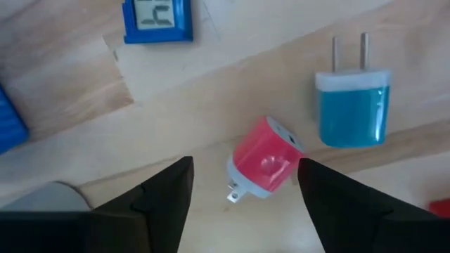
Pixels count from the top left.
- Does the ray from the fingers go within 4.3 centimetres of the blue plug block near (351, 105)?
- No.
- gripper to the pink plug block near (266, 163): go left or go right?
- From what I can see, right.
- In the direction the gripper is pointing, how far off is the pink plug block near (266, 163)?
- About 7 millimetres.
